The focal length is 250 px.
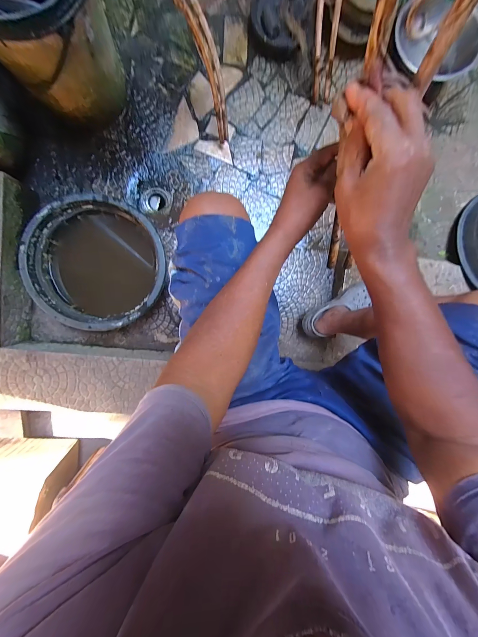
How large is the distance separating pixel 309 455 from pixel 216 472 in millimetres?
124

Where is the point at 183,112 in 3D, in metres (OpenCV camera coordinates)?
(-0.180, -0.664, 0.809)

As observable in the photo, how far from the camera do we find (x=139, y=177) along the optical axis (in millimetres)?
820

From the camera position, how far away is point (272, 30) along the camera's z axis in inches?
29.57

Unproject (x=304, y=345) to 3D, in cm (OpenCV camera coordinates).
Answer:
(23.9, 10.1, 92.2)

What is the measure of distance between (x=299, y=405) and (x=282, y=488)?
0.136 meters

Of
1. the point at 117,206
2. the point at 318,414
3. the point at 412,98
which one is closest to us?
the point at 412,98

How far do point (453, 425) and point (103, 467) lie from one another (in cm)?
33.0

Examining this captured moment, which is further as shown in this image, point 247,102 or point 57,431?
point 57,431

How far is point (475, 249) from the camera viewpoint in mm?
871

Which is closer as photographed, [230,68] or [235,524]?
[235,524]

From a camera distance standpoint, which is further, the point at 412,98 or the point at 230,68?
the point at 230,68

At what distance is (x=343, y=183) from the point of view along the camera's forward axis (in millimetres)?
255

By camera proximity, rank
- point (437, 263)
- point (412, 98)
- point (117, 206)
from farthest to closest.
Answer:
point (437, 263) > point (117, 206) > point (412, 98)

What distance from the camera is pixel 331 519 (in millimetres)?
205

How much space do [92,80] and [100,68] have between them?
34mm

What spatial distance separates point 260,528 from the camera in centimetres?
18.8

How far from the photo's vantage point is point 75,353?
709 millimetres

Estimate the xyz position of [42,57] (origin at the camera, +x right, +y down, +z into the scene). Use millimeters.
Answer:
(-411, -547, 525)

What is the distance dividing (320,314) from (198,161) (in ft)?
2.127

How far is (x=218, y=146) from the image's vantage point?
0.835 m

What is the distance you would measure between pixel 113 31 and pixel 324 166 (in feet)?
3.028

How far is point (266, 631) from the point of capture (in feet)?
0.415
